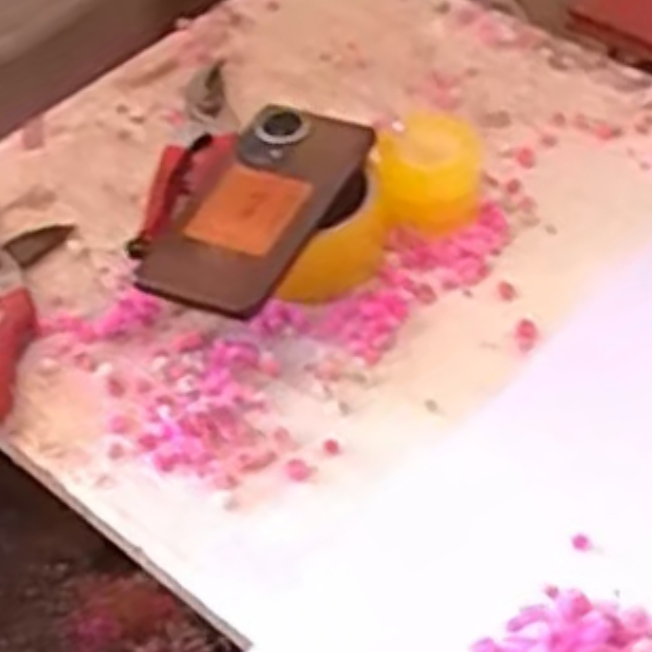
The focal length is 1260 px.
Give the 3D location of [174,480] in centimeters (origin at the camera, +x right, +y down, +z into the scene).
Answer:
(-7.8, 7.9, 63.9)

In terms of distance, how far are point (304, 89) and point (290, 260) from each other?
22.9 cm

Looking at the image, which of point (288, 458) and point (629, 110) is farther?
point (629, 110)

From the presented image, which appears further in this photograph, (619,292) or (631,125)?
(631,125)

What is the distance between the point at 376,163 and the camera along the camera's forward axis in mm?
739

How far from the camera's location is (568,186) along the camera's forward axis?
0.784 m

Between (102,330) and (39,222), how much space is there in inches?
4.46

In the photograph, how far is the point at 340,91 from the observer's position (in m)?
0.868

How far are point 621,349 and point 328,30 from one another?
1.213 feet

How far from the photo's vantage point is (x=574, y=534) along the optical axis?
0.597m

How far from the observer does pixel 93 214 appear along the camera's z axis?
0.798 metres

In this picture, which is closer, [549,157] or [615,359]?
[615,359]

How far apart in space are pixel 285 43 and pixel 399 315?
0.985 feet

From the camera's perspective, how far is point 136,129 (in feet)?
2.805

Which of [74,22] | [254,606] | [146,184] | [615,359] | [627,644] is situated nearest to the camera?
[627,644]

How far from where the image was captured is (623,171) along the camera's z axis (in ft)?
2.589

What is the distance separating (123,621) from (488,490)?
654 millimetres

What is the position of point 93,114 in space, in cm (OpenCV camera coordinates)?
(-15.7, -14.2, 86.9)

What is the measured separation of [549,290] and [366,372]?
120 mm

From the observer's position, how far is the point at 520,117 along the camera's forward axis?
2.742 feet

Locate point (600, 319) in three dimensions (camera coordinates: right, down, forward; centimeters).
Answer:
(15.1, -0.3, 69.4)

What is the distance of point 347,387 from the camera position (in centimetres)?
67.6

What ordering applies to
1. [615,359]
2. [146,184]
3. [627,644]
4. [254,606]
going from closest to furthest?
[627,644], [254,606], [615,359], [146,184]
